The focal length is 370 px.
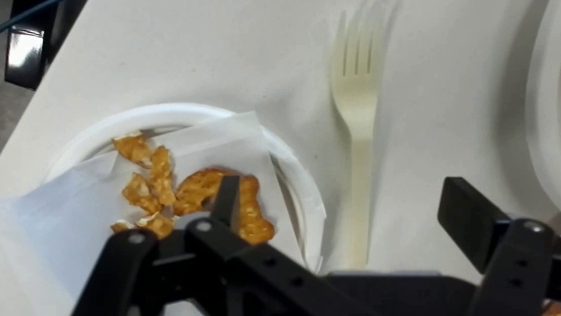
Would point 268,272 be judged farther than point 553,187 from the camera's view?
No

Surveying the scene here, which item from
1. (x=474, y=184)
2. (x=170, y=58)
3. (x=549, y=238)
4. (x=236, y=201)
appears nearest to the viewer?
(x=549, y=238)

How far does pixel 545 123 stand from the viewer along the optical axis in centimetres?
18.9

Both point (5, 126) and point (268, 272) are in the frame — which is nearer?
point (268, 272)

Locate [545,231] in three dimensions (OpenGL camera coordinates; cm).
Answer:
(8.0, -2.2, -11.5)

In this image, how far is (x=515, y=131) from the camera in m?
0.216

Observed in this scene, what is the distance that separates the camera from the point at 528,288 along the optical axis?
0.275ft

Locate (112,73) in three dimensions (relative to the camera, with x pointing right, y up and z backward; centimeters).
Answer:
(-8.0, 4.0, -17.4)

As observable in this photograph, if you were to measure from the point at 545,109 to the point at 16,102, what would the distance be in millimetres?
1186

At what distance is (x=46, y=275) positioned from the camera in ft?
0.530

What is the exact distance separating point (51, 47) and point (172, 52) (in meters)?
0.982

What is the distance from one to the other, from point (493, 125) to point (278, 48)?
0.425 feet

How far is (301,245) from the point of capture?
21.0cm

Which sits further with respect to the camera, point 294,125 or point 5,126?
point 5,126

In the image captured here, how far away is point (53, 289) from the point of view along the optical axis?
0.165 m

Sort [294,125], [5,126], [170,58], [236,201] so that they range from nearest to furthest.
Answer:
[236,201], [170,58], [294,125], [5,126]

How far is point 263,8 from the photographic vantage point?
174 millimetres

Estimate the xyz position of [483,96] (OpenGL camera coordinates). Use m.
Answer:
(0.110, 0.033, -0.206)

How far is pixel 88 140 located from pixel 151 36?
0.185 ft

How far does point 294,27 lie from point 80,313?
14.7cm

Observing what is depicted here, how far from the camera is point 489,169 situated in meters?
0.223

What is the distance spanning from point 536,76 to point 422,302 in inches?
5.88

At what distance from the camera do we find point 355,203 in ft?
0.699
